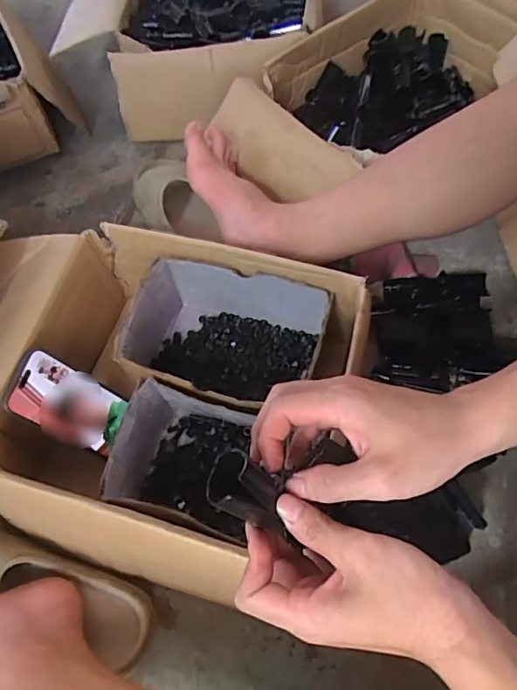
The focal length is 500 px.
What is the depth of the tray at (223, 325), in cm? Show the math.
Edges: (130, 307), (318, 359)
Real size across the line of sight: about 22.4 cm
Size in the image = sqrt((318 - 130)^2 + (359 - 307)^2) = 195 px
Distance = focal length * real size / size in the image = 500 * 22.4 / 195 = 57.4 cm
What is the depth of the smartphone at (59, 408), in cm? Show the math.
Edges: (17, 377), (118, 429)
Real size across the line of sight: about 11.9 cm
Size in the image = sqrt((118 - 17)^2 + (429 - 377)^2) = 114 px
Distance = focal length * real size / size in the image = 500 * 11.9 / 114 = 52.2 cm
